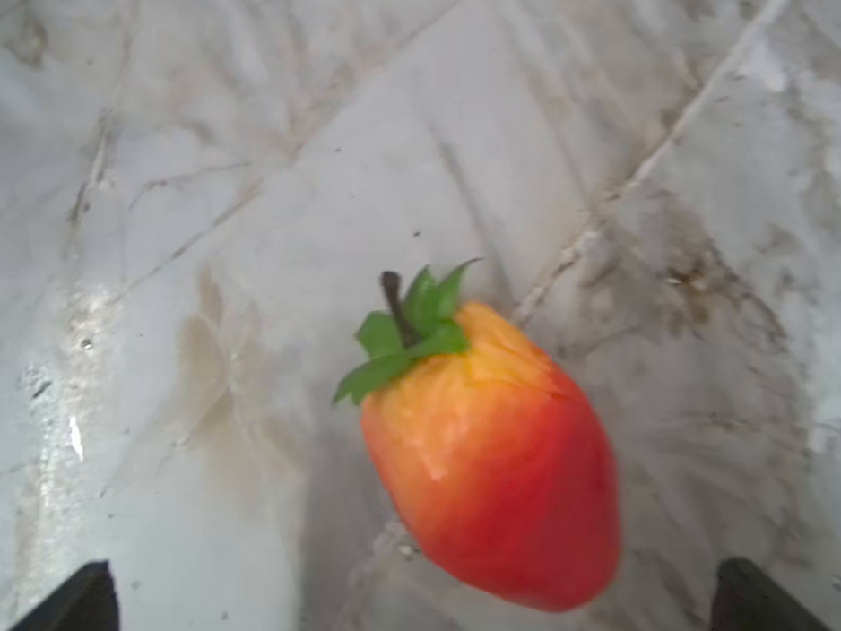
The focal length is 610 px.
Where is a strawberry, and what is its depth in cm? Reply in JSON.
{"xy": [487, 442], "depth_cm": 12.3}
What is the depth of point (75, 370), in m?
0.16
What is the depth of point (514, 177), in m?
0.19
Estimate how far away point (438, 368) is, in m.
0.13
